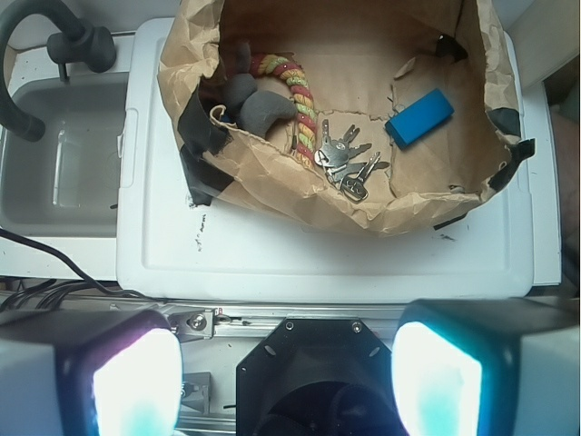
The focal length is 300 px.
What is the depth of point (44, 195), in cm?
37.5
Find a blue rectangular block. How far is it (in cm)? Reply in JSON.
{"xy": [432, 109], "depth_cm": 27.6}
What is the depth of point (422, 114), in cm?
27.6
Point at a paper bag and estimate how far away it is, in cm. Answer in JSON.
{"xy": [374, 54], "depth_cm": 29.8}
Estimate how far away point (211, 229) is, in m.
0.292
